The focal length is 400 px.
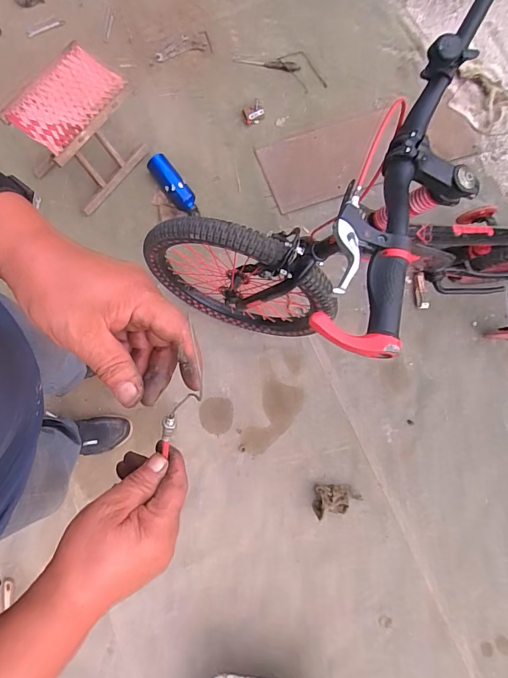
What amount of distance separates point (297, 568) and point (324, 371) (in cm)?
55.8

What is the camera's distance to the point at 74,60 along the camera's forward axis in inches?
39.51

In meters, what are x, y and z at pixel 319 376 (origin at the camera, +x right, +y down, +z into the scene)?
(0.173, 0.106, 1.254)

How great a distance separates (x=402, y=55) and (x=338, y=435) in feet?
4.09

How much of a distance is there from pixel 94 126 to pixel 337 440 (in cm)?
112.0

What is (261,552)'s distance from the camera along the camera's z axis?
3.890 feet

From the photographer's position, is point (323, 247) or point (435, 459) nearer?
point (323, 247)

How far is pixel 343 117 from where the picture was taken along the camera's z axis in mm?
1320

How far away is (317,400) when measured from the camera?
1.25 metres

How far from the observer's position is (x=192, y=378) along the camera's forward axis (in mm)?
272

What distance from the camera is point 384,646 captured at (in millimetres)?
1196

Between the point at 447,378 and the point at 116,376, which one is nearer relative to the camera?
the point at 116,376

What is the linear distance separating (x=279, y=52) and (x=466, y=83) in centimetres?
59.7

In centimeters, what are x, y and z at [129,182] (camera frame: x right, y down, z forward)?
(-42.9, -53.1, 126.3)

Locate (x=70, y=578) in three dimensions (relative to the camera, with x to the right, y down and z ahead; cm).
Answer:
(-12.9, 16.4, 26.2)

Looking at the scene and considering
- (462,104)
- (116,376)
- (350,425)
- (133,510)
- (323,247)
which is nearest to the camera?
(116,376)

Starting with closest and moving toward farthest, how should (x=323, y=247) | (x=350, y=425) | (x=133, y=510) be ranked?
(x=133, y=510)
(x=323, y=247)
(x=350, y=425)

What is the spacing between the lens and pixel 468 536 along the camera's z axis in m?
1.27

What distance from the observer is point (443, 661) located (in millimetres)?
1214

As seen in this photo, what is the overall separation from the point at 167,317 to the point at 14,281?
0.10 m

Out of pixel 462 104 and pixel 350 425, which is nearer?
pixel 350 425

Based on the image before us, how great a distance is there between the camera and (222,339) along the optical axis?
1.25m

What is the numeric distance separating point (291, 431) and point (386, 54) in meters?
1.27
